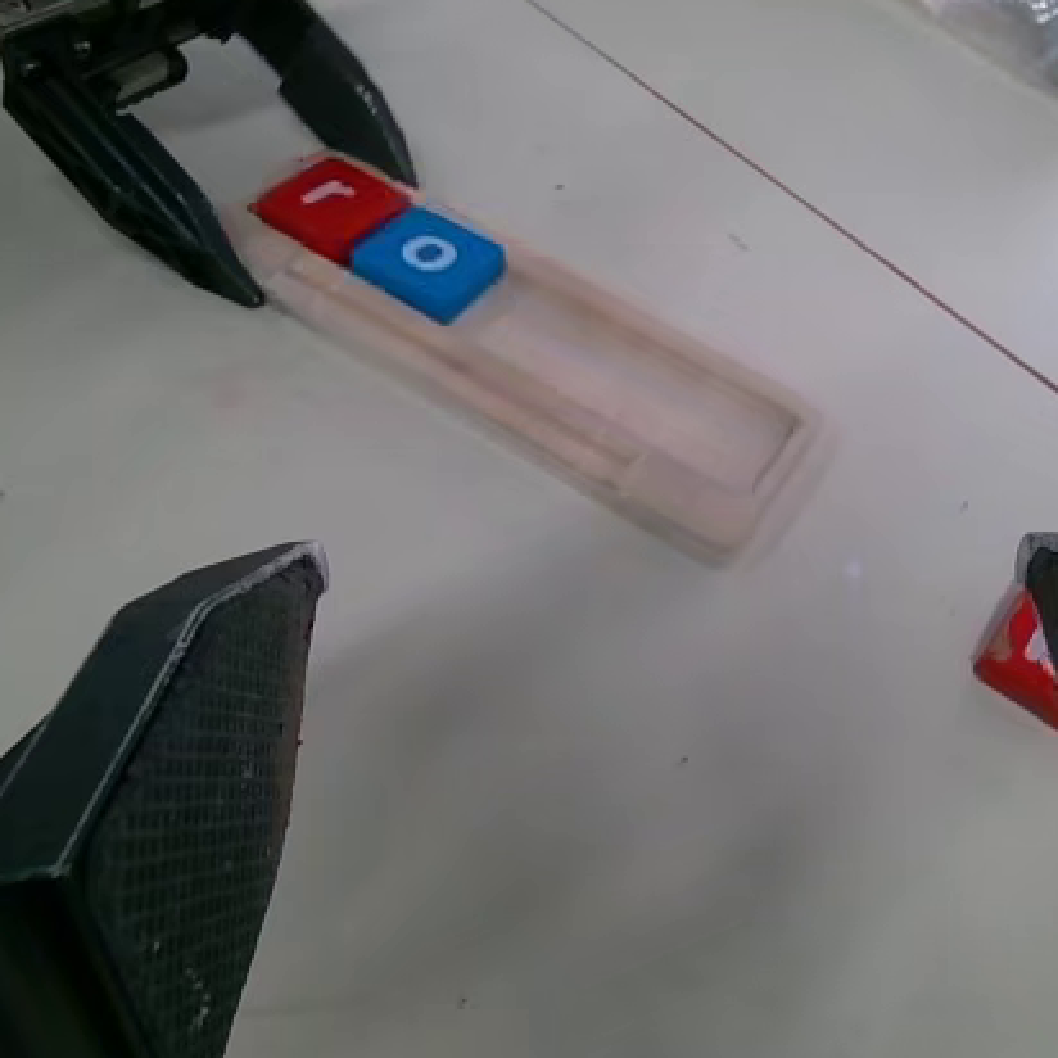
Prompt: How wide does the blue block seen at (432, 263) measure?
Response: 3.3 centimeters

